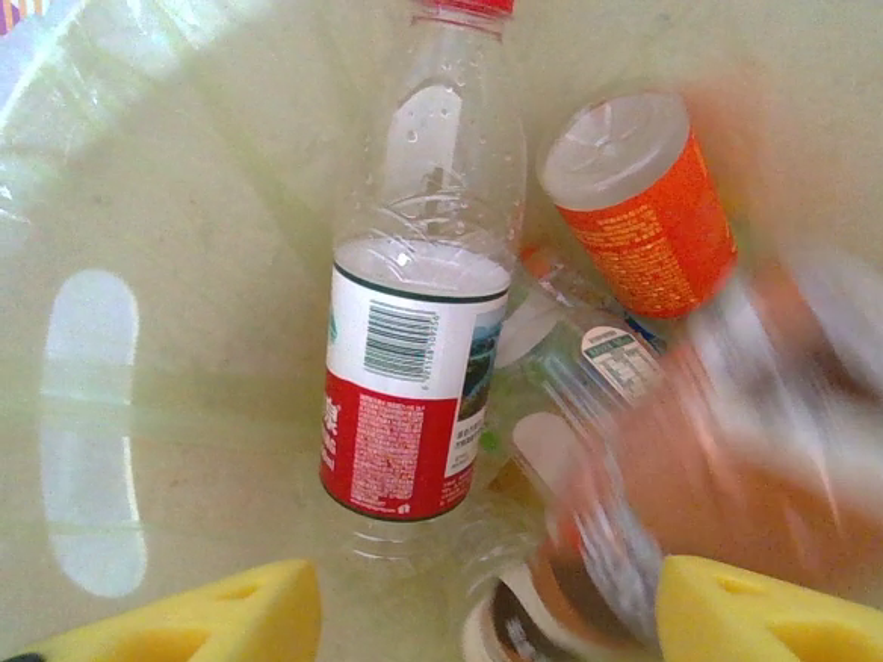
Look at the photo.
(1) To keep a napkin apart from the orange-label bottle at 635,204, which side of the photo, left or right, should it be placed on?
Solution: Left.
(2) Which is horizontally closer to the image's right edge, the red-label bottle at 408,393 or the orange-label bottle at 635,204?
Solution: The orange-label bottle.
